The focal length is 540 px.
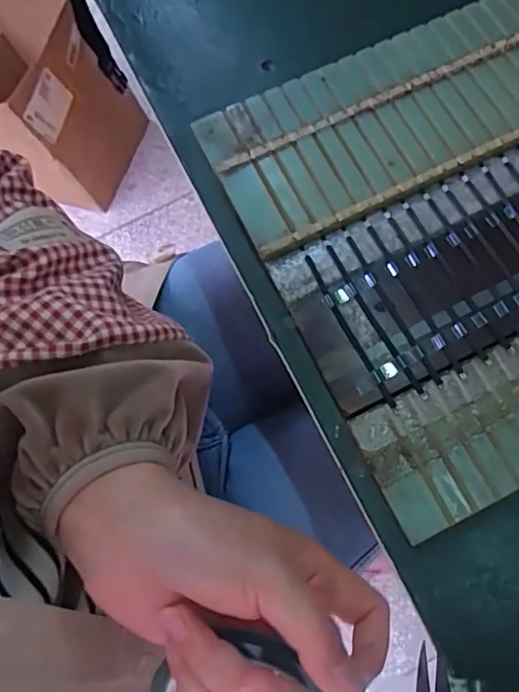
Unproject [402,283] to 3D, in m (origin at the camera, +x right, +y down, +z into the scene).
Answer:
(0.076, -0.031, 0.271)

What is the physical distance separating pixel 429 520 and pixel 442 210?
162 millimetres

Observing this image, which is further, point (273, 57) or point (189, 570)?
point (273, 57)

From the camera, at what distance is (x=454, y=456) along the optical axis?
0.761ft

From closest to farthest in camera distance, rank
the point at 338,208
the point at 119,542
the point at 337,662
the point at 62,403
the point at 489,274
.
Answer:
the point at 337,662 < the point at 119,542 < the point at 62,403 < the point at 489,274 < the point at 338,208

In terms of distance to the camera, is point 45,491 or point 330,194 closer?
point 45,491

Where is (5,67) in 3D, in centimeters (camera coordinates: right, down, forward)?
(-48.3, -55.0, 129.8)

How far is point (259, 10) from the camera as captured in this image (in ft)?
1.20

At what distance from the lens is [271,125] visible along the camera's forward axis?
1.067ft

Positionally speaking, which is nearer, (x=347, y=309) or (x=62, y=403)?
(x=62, y=403)

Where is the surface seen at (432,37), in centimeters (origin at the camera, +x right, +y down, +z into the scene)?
(10.8, -18.0, 32.7)

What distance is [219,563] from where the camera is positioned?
0.676ft

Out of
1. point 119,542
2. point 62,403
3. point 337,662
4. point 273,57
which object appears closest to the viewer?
point 337,662

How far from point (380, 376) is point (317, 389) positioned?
3.2 centimetres

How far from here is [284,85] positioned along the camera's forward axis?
0.33 metres

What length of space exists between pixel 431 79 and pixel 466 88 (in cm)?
2.1

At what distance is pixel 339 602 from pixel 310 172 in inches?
8.69

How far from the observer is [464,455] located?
0.23 metres

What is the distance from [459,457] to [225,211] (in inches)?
7.04

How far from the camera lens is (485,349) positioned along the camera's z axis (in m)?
0.25

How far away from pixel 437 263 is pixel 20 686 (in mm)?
257

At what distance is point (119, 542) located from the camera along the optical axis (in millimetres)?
215

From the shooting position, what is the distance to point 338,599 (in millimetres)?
228
